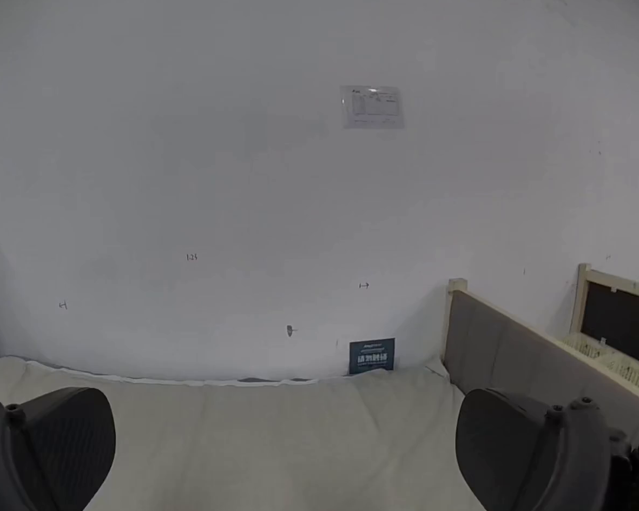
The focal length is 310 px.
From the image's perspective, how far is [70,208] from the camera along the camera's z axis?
0.931 meters

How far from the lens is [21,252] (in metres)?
0.925

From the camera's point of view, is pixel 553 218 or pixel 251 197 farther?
pixel 553 218

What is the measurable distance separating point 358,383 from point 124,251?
0.978 metres

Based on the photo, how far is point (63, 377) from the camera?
2.805 feet

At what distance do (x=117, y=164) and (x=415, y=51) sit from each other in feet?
4.007

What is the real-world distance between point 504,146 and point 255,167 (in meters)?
1.009

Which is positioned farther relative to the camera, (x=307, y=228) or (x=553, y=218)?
(x=553, y=218)

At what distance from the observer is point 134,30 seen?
846mm

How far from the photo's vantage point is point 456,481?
0.530 metres

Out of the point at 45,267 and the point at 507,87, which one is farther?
the point at 507,87

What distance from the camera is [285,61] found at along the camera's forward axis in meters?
0.957

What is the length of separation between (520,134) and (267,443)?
1477 millimetres

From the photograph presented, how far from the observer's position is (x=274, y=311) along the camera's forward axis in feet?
3.536

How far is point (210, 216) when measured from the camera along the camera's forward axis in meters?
1.007

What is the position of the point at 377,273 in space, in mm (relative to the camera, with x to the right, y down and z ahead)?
(211, 64, 1098)

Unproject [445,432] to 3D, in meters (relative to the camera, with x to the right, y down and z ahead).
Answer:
(0.348, 0.472, 0.701)

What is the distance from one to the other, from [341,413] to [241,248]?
63.1 centimetres

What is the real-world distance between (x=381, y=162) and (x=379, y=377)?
0.768 m

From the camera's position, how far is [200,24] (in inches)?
34.88

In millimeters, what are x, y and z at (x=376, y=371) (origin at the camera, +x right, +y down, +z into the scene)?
(221, 438, 1106)
